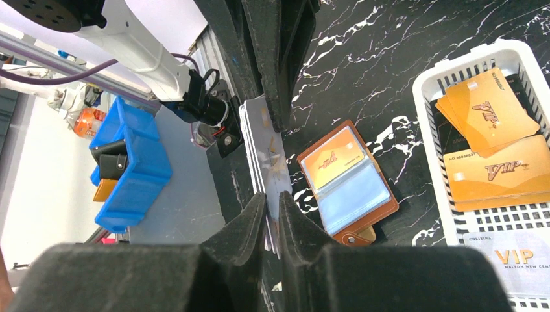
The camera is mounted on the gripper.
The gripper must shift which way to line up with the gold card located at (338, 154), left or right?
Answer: right
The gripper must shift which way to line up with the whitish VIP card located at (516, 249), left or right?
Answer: right
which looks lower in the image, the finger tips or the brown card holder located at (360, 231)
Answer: the brown card holder located at (360, 231)
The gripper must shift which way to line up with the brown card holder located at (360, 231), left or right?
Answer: right
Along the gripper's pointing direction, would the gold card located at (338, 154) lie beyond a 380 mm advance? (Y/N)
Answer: N
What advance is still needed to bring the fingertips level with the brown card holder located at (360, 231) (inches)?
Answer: 2.8 in
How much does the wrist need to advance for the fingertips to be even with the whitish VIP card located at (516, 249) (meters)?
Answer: 0.017 m
